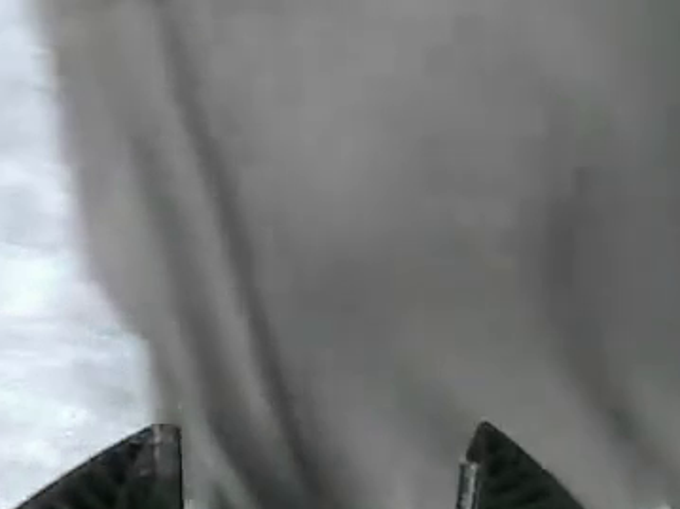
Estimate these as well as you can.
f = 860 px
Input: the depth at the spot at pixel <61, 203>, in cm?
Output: Maybe 17.3 centimeters.
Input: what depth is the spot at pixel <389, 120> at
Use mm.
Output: Its depth is about 172 millimeters.
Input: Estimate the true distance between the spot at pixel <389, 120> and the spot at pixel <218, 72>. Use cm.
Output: I'd say 3.5 centimeters.
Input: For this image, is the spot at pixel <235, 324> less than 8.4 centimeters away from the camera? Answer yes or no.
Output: No.
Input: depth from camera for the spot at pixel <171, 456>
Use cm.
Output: Roughly 11.6 centimeters from the viewpoint.
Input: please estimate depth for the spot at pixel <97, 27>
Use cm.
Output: The spot at pixel <97, 27> sits about 16.8 centimeters away.
